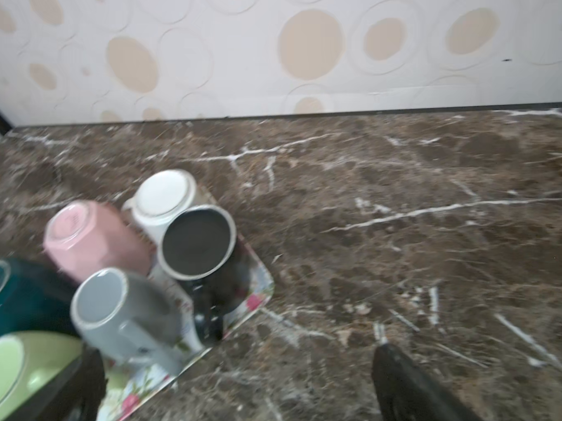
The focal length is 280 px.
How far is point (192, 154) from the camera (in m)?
0.500
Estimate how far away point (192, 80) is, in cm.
53.6
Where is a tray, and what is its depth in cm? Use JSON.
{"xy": [149, 379], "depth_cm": 29.9}
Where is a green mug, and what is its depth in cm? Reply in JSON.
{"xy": [22, 358], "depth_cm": 23.2}
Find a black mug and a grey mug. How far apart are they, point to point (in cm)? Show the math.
Black mug: pixel (201, 252), depth ≈ 26.6 cm
Grey mug: pixel (124, 317), depth ≈ 24.3 cm
Gap in the image plane ≈ 8.2 cm
Depth gap = 26.6 - 24.3 = 2.3 cm
Total distance = √(gap in the image plane² + depth gap²) = √(8.2² + 2.3²) = 8.5 cm
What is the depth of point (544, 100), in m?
0.432
